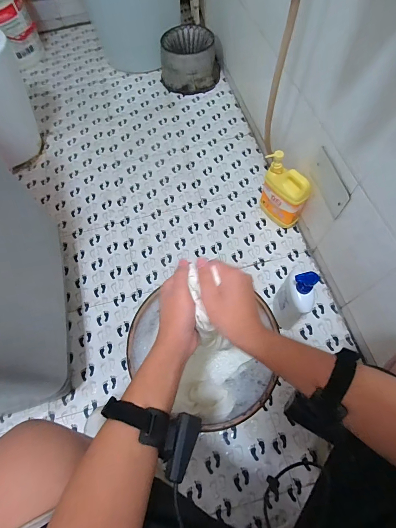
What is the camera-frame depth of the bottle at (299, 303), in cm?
77.0
